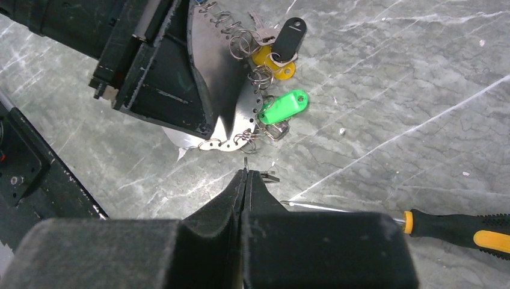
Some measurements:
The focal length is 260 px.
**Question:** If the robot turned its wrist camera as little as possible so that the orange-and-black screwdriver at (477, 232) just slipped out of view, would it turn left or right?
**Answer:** left

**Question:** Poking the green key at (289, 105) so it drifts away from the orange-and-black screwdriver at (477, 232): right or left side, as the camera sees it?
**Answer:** right

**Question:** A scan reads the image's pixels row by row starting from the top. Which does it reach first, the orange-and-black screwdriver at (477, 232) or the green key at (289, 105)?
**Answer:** the green key

